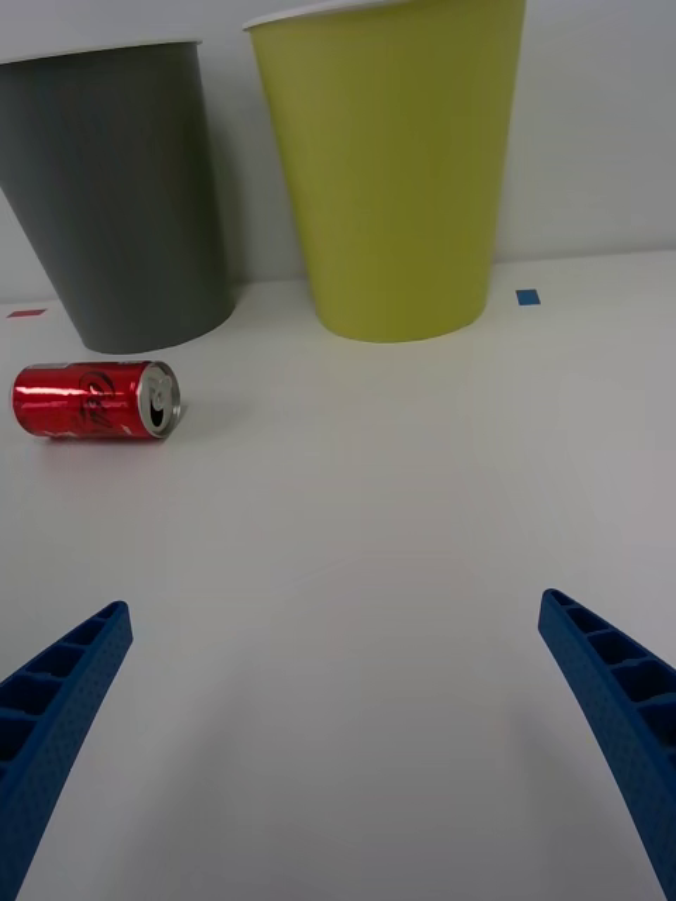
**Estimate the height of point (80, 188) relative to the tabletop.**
144 mm.

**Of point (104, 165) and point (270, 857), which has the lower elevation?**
Point (270, 857).

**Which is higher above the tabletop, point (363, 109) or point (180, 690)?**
Point (363, 109).

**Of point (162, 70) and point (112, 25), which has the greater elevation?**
Point (112, 25).

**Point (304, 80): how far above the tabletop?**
193 mm.

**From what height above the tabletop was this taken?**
205 mm.

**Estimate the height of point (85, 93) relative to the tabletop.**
203 mm.

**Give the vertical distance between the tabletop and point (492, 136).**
144 mm.

